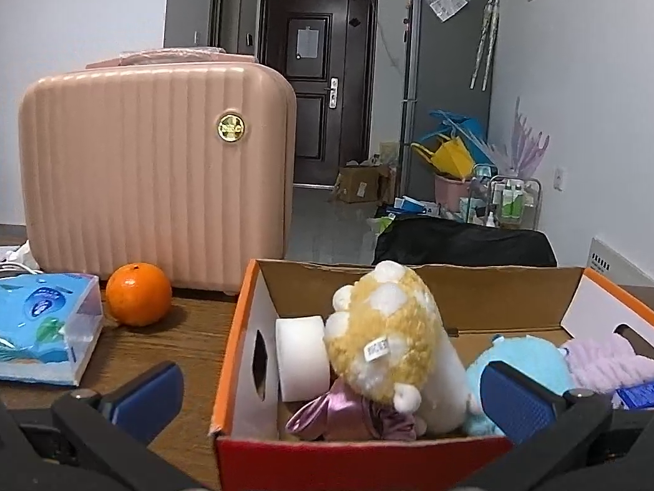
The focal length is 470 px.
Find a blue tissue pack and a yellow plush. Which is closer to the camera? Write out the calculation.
Blue tissue pack: at (29, 328), depth ≈ 28.9 cm
Yellow plush: at (383, 330), depth ≈ 21.6 cm
Depths: 21.6 < 28.9
Answer: yellow plush
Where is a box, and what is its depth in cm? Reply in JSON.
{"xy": [560, 305], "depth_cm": 43.3}
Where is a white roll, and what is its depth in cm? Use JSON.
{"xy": [303, 362], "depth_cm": 29.2}
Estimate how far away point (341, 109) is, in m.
4.600
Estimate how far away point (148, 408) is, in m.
0.111
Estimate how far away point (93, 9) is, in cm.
229.6
